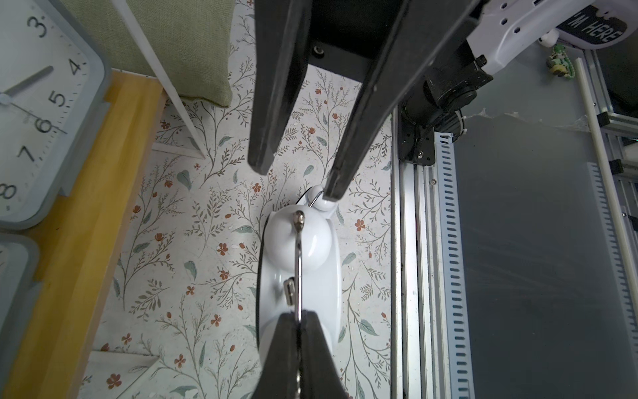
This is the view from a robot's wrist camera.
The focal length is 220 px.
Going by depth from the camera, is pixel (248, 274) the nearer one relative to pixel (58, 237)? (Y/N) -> N
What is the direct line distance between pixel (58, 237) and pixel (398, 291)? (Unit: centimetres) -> 40
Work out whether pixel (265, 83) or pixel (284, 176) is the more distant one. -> pixel (284, 176)
